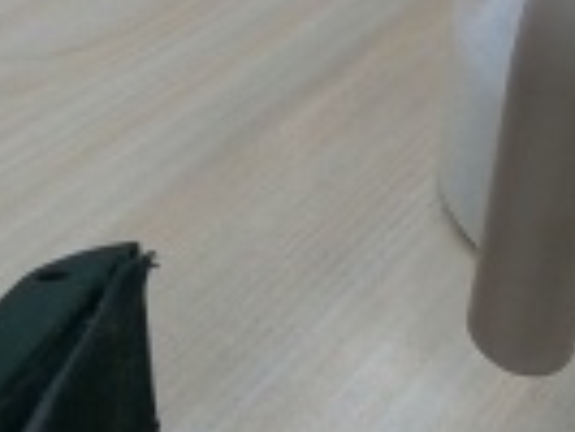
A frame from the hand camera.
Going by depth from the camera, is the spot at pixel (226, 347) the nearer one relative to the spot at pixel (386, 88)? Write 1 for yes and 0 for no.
1
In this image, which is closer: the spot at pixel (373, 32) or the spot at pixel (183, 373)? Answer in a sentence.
The spot at pixel (183, 373) is nearer.
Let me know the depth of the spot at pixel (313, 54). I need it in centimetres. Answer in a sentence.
I'd estimate 24.1 cm.
